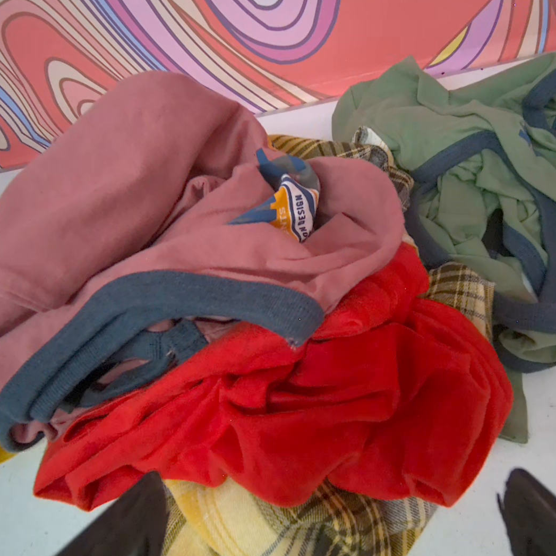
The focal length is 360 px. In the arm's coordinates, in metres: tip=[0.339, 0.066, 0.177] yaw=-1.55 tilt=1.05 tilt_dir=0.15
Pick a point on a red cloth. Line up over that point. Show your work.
Red cloth: pixel (375, 410)
Going straight down, the gripper lands at: (379, 511)
Error right in the picture ≈ 0.008 m
Error up in the picture ≈ 0.039 m
Picture right, in the arm's axes = (cos(yaw), sin(yaw)) = (cos(-1.55), sin(-1.55)) = (0.021, -1.000)
Picture up, in the arm's axes = (-sin(yaw), cos(yaw)) = (1.000, 0.021)
Move = error right × picture right + error up × picture up = 0.008 × (0.021, -1.000) + 0.039 × (1.000, 0.021) = (0.039, -0.007) m
Goal = tip + move = (0.339, 0.066) + (0.039, -0.007) = (0.378, 0.059) m
Distance to move = √(0.039² + (-0.007)²) = 0.040 m
Lined up before the move (within 0.02 m)? 0.040 ≥ 0.02, so no
